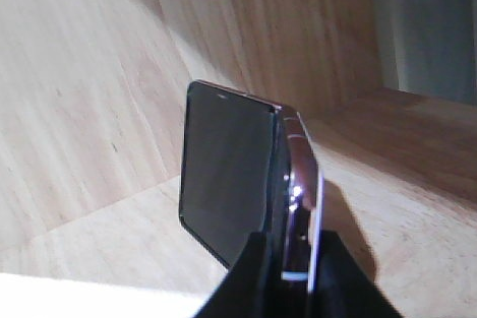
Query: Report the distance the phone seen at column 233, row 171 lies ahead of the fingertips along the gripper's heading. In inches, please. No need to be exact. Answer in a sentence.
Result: Ignoring sideways offset, the phone seen at column 233, row 171 is ahead of the fingertips along the gripper's axis by 3 inches.
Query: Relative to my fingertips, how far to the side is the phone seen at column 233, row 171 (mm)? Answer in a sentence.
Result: To line the gripper up with the phone seen at column 233, row 171, it needs to move 24 millimetres left.
